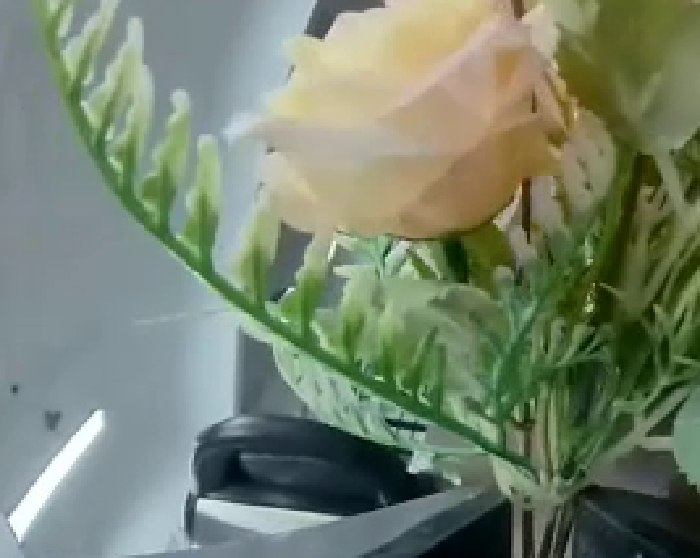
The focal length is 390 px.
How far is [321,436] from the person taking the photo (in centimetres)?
30.2

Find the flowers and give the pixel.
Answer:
[549, 79]

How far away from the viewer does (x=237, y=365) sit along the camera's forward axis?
4.289 m

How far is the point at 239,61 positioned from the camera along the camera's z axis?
134.87 inches

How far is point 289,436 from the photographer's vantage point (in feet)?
1.010

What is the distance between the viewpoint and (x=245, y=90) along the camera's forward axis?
3489mm

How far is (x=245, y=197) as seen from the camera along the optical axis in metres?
3.733

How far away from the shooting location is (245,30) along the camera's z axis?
11.006ft
